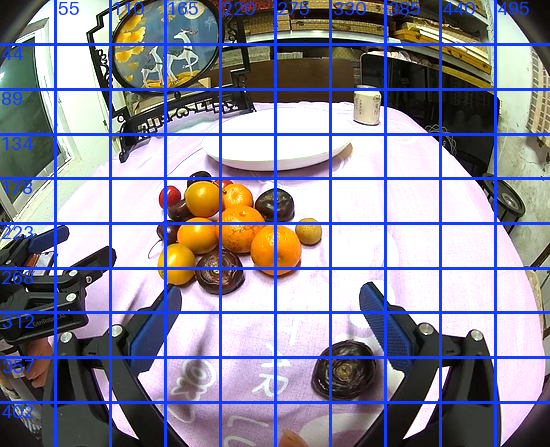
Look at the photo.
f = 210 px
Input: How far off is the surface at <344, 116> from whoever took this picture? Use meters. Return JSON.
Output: {"estimate_m": 0.466}
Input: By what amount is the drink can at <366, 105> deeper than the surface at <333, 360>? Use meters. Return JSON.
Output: {"estimate_m": 0.277}
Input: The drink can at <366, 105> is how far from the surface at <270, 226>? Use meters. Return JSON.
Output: {"estimate_m": 0.401}
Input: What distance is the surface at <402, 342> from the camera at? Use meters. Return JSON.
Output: {"estimate_m": 0.062}
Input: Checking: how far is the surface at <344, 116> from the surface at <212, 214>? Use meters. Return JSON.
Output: {"estimate_m": 0.450}
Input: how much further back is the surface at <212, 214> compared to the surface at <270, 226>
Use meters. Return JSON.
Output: {"estimate_m": 0.028}
